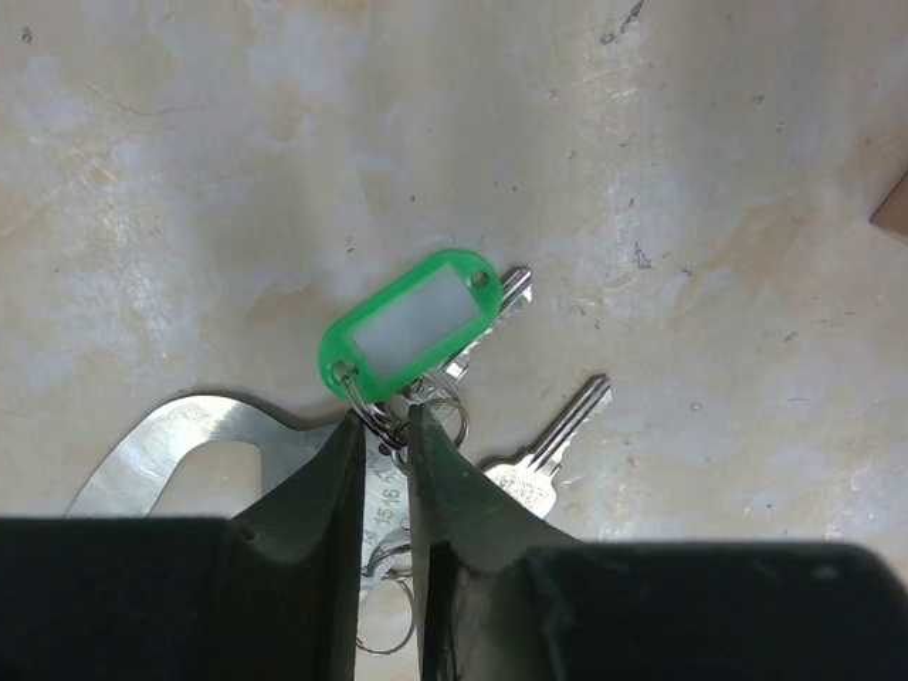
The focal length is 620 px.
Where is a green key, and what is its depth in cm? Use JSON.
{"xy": [430, 312], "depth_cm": 14.6}
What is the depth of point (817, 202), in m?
0.14
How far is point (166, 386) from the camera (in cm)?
15.5
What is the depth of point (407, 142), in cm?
13.2
